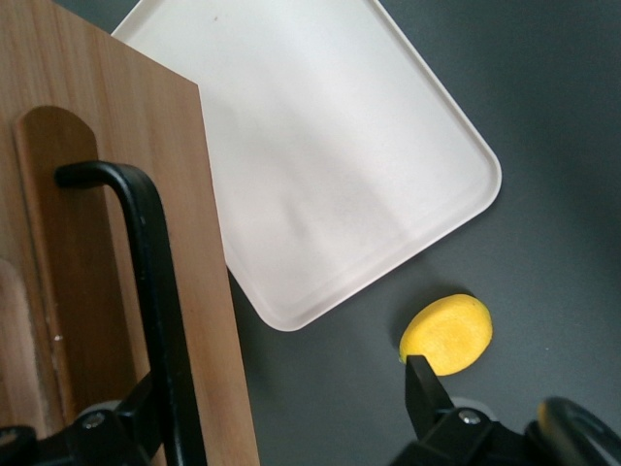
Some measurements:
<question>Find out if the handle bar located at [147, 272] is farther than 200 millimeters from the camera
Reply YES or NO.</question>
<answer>NO</answer>
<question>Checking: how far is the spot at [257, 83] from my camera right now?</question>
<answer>About 378 millimeters</answer>
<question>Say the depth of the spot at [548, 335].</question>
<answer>About 324 millimeters</answer>
